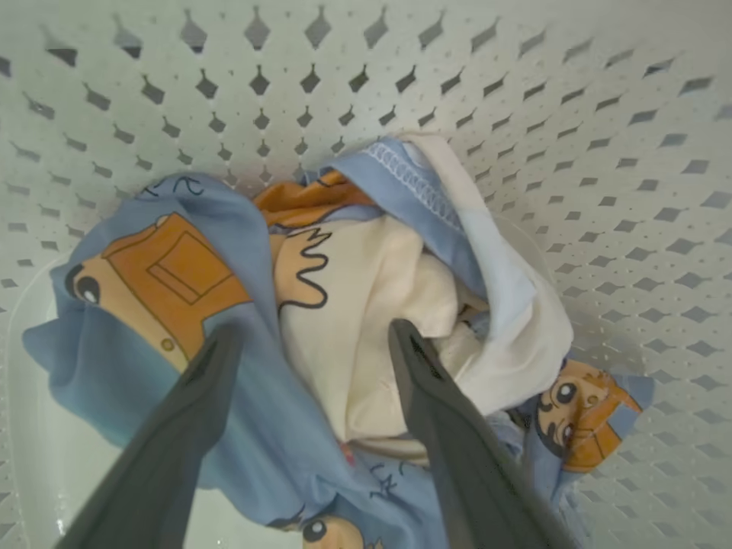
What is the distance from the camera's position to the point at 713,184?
0.099 meters

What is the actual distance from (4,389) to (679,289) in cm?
24.0

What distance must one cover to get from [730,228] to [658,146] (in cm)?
2.8

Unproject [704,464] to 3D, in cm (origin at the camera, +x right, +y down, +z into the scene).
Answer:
(10.6, 6.0, 12.4)

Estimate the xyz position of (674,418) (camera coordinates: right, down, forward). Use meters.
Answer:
(0.102, 0.048, 0.131)

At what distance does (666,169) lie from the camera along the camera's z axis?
0.104 meters

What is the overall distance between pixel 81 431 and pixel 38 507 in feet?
0.109

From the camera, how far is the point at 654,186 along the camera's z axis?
11.0cm

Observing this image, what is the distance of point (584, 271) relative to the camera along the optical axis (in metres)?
0.147

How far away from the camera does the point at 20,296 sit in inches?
5.01

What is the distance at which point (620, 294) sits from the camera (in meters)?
0.139

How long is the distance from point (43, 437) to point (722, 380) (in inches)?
9.38

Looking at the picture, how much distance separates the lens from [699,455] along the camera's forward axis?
126 mm

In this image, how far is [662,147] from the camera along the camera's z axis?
100 mm

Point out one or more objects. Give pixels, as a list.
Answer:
- clothes [335,306]
- basket [677,191]
